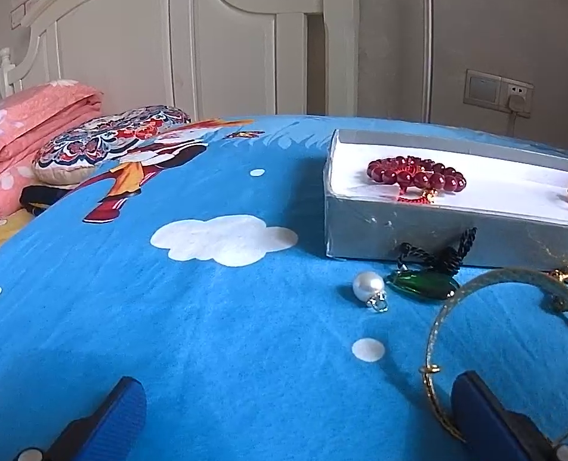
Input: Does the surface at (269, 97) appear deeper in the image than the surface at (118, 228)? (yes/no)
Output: yes
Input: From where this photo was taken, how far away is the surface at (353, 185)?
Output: From the viewpoint of this photo, the surface at (353, 185) is 26.3 centimeters away.
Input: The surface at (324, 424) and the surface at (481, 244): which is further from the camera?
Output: Depth comparison of the surface at (324, 424) and the surface at (481, 244): the farther is the surface at (481, 244).
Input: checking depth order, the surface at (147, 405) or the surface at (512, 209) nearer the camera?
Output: For the surface at (147, 405) versus the surface at (512, 209), closer to the camera is the surface at (147, 405).
